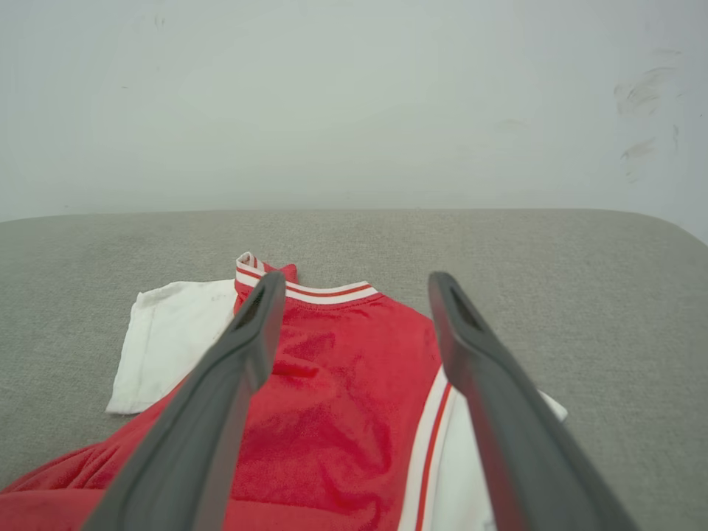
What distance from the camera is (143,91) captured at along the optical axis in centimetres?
61.0

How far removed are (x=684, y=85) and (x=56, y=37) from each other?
1.002 m

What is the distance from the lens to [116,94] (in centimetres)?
61.9

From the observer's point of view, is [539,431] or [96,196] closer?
[539,431]

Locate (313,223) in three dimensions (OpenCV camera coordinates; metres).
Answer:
(-0.053, -0.054, 0.466)

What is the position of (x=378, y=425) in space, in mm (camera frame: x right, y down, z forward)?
(15, 99, 224)

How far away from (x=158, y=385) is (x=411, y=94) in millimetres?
524

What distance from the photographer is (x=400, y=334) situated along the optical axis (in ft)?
0.906

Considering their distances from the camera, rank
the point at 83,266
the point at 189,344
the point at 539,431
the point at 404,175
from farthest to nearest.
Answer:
the point at 404,175 → the point at 83,266 → the point at 189,344 → the point at 539,431

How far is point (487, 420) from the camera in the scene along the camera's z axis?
0.069 metres

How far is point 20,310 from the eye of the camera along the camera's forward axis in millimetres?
351

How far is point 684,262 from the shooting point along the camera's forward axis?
0.361m

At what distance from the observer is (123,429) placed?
23.6 cm

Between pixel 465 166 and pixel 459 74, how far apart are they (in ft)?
0.483

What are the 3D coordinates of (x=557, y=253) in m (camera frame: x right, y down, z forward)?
(0.215, -0.013, 0.379)

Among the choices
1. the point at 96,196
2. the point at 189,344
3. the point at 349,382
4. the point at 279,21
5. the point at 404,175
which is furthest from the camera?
the point at 96,196

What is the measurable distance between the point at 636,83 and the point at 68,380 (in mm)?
780

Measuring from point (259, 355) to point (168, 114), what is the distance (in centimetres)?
69.0

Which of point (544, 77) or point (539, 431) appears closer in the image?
point (539, 431)

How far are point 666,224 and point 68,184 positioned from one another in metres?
1.051

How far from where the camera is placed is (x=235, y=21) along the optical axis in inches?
21.01

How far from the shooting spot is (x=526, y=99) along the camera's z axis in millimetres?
549

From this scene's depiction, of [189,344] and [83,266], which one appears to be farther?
[83,266]
